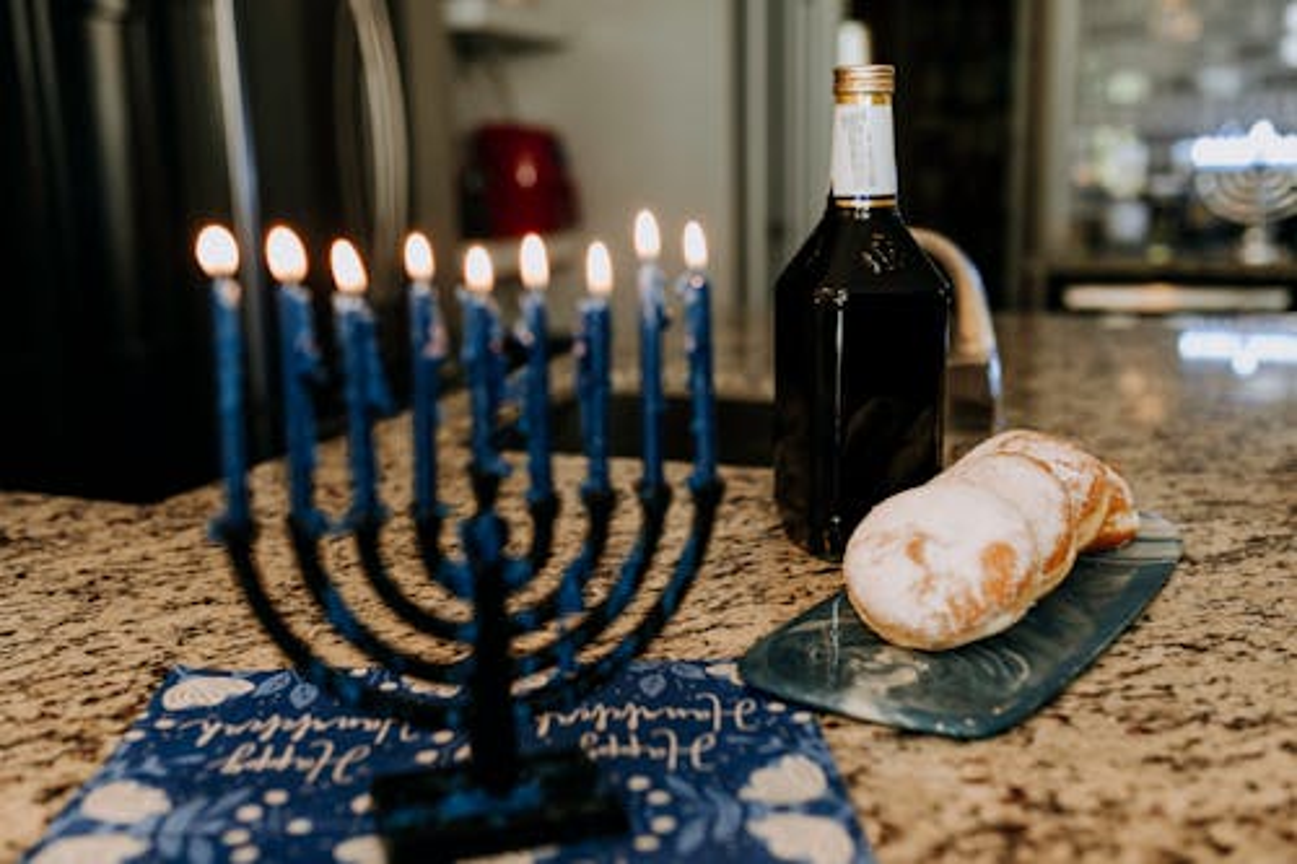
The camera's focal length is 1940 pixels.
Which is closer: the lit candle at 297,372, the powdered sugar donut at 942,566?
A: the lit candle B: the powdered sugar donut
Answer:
A
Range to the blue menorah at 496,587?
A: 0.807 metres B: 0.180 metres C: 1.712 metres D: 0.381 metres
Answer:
A
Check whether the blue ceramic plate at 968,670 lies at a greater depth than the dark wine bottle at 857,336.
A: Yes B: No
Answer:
B
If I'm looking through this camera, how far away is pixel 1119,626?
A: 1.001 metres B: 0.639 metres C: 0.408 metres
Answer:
A
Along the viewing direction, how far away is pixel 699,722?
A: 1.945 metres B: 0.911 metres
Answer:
B
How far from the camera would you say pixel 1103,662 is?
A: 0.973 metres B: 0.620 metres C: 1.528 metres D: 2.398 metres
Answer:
A
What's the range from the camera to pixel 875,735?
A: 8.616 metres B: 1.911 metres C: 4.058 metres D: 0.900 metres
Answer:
D
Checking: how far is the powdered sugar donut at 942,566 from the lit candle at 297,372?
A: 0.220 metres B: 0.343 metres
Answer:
B
